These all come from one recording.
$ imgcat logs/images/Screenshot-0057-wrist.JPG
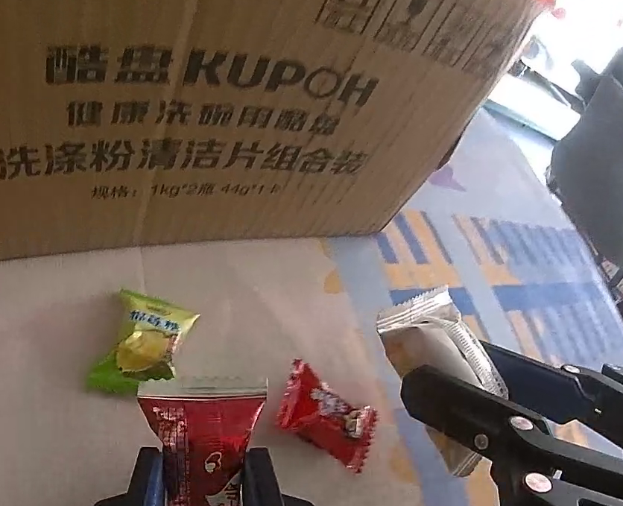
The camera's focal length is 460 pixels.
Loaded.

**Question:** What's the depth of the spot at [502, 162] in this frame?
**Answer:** 40.3 centimeters

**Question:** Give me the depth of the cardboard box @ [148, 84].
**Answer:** 11.7 centimeters

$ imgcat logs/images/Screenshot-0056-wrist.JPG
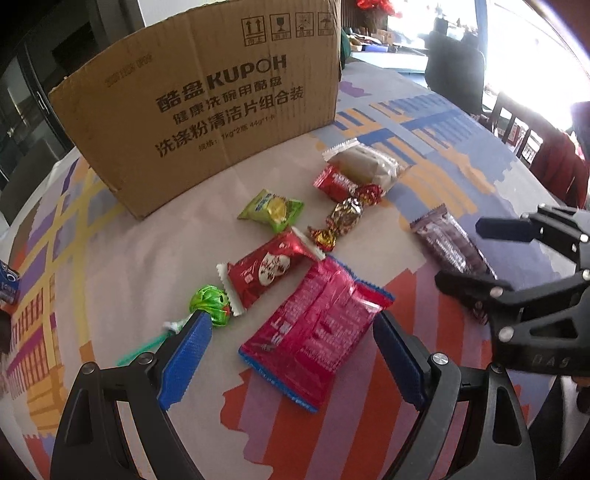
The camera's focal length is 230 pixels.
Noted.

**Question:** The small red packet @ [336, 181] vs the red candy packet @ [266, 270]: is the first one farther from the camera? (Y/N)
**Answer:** Y

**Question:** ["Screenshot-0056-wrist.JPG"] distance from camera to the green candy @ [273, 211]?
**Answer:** 15.2 centimeters

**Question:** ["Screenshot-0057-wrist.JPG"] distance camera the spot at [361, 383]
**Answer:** 18.4 centimeters

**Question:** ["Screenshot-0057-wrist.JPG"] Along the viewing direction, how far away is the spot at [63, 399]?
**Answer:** 12.9 centimeters

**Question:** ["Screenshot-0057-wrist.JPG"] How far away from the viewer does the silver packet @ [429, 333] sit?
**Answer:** 15.3 centimeters

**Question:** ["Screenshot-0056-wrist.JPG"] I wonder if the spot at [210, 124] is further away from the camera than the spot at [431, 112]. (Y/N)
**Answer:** N

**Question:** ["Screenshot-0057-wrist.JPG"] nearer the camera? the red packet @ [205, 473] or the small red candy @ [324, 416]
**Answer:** the red packet

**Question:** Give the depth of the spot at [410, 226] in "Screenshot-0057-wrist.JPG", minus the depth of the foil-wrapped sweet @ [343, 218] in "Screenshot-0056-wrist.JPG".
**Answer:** 12.4 centimeters

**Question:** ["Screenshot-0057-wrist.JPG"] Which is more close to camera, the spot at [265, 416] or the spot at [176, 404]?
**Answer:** the spot at [176, 404]

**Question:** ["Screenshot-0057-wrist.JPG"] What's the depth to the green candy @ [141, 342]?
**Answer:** 13.8 centimeters

